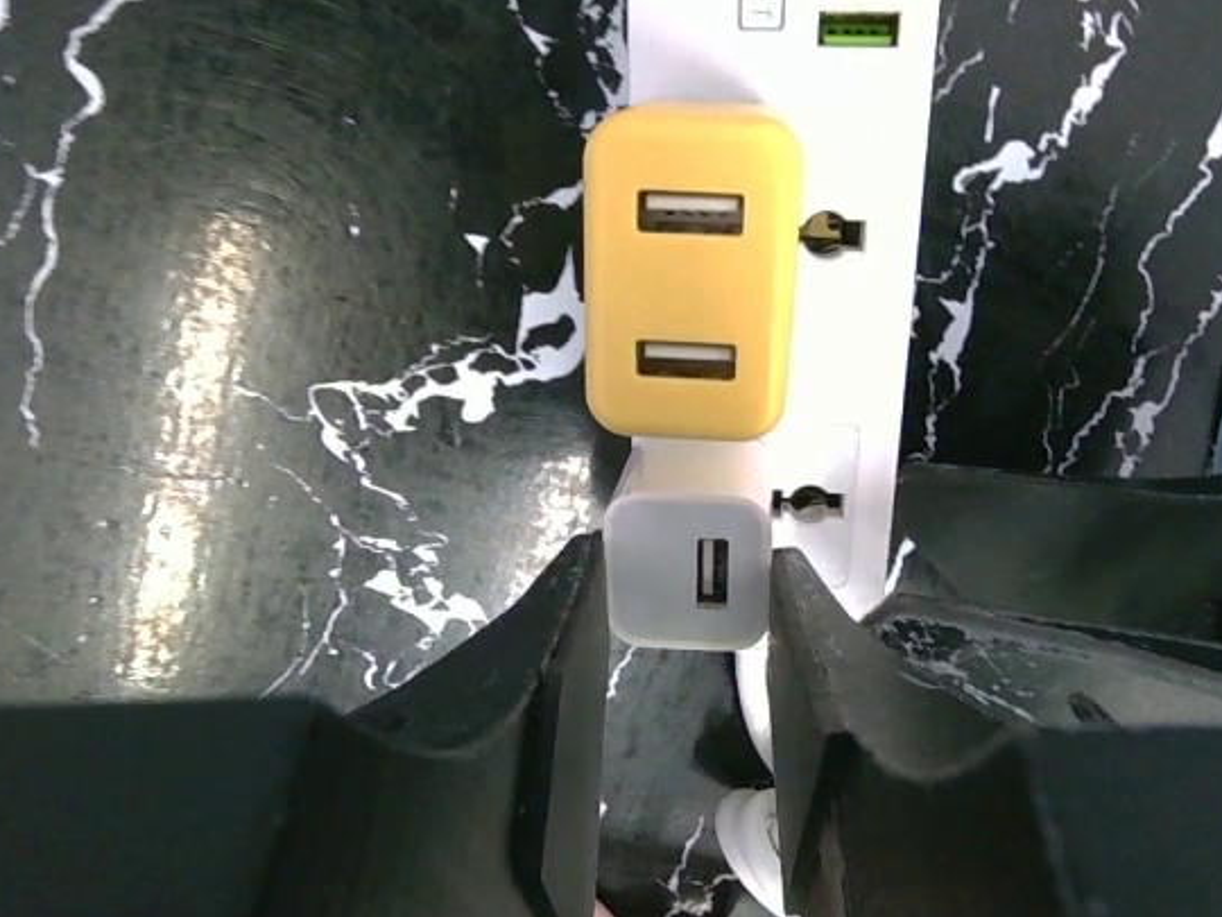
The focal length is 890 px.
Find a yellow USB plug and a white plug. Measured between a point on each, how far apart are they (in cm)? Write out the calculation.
Yellow USB plug: pixel (691, 184), depth: about 11.8 cm
White plug: pixel (686, 521), depth: about 13.9 cm
Offset in the image plane: about 4.7 cm
Depth offset = 13.9 - 11.8 = 2.1 cm
Total distance = sqrt(offset in the image plane^2 + depth offset^2) = sqrt(4.7^2 + 2.1^2) = 5.1 cm
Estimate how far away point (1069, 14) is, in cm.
18.8
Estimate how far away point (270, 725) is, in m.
0.034
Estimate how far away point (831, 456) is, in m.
0.160
